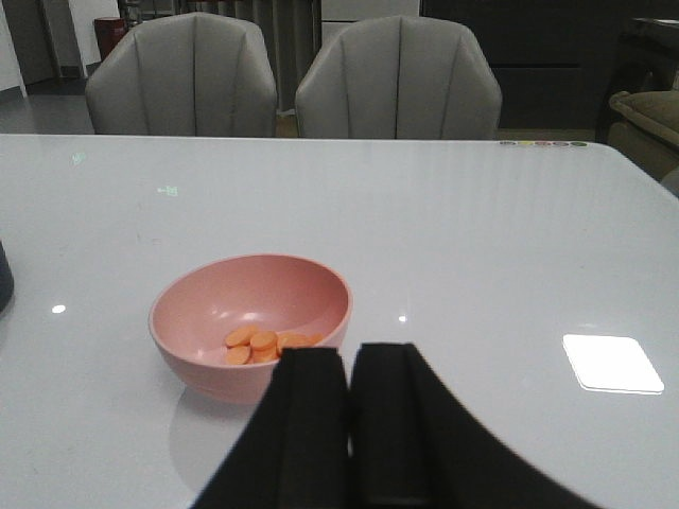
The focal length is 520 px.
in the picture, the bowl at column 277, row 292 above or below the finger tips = above
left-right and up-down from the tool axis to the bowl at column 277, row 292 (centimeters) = left: 5.3, down: 11.5
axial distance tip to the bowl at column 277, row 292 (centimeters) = 28.3
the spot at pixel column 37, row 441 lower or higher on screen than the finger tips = lower
